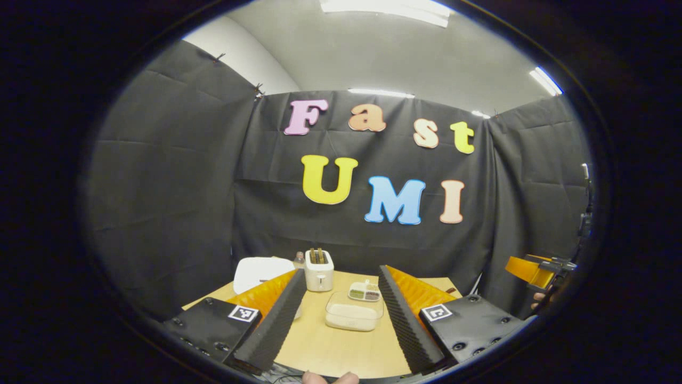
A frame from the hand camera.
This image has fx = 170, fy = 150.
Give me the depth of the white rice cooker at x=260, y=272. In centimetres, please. The white rice cooker at x=260, y=272 sits 48 centimetres from the camera.
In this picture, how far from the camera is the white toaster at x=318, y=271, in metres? The distance from the camera to the white toaster at x=318, y=271 is 0.70 metres.
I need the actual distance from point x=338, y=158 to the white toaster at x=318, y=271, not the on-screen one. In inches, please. Point x=338, y=158 and the white toaster at x=318, y=271 sit about 26 inches from each other.
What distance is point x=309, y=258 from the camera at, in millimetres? Looking through the camera, point x=309, y=258 is about 781 millimetres away.
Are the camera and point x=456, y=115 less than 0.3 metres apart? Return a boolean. False
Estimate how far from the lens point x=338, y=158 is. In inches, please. Measured from the camera, point x=338, y=158 is 35 inches away.
